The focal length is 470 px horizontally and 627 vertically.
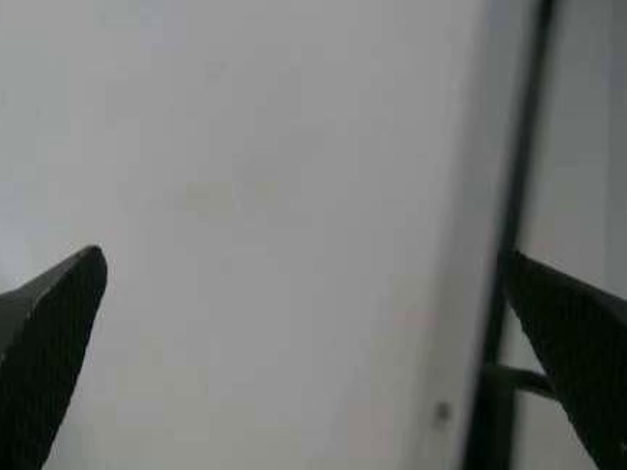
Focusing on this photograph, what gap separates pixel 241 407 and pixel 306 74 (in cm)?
22.6

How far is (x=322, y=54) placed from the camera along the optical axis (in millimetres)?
427

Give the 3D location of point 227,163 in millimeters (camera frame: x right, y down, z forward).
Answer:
(-75, -46, 398)

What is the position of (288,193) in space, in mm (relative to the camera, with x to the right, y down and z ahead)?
(-23, -27, 412)

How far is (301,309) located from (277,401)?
6.3 cm

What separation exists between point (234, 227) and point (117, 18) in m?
0.165

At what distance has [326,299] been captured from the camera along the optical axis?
0.416m

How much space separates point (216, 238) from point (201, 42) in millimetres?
128

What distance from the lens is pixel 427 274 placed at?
443 mm

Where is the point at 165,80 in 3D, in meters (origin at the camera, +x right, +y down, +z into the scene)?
(-0.127, -0.099, 0.387)

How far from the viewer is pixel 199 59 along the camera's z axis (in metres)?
0.396

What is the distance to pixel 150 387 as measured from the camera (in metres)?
0.370

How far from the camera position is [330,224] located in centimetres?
42.1

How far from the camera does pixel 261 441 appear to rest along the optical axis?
393 millimetres

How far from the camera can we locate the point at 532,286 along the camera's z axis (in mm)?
114

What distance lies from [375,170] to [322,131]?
0.056 m

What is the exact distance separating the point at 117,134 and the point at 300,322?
0.644 ft

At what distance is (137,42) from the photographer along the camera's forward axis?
15.07 inches
